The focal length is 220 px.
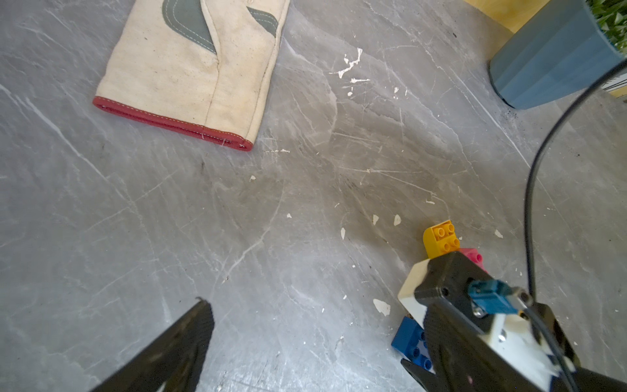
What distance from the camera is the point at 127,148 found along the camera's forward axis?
0.186 m

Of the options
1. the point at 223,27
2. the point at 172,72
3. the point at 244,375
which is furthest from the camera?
the point at 223,27

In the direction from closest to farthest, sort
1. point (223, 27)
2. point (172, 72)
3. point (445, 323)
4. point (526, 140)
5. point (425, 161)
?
point (445, 323)
point (172, 72)
point (223, 27)
point (425, 161)
point (526, 140)

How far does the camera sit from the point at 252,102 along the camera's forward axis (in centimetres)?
21.9

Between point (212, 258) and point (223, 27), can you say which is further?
point (223, 27)

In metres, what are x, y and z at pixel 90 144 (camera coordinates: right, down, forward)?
(-0.183, -0.034, 0.178)

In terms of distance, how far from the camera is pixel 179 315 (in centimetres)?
17.3

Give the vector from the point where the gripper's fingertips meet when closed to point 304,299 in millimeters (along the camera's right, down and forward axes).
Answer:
(-10, 45, 110)

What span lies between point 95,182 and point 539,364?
0.337 meters

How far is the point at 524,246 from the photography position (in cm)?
31.8

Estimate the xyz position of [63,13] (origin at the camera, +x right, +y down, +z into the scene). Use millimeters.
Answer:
(-221, -144, 191)

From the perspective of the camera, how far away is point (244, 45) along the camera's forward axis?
22.6cm

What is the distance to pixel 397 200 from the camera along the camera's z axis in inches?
10.38

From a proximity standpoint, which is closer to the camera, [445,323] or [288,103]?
[445,323]

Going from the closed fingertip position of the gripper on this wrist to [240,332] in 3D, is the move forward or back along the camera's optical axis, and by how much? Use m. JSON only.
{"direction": "forward", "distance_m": 0.088}

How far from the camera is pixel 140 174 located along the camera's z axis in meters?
0.185

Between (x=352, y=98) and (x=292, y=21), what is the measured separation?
0.377ft

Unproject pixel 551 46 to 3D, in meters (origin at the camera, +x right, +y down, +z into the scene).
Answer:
(0.320, -0.181, 0.295)

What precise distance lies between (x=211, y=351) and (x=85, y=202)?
0.146 metres

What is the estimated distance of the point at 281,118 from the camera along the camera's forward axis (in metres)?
0.238

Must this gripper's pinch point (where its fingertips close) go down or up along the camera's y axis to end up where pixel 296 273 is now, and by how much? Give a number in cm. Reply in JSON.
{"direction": "down", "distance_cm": 2.5}

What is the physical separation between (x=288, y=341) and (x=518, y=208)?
0.373 meters

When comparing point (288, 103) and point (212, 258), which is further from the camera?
point (288, 103)

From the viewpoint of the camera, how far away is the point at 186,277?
18.0 centimetres

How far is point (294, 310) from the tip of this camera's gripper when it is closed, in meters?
0.120

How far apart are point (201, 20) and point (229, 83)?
0.226 feet

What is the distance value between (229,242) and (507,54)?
1.588 feet
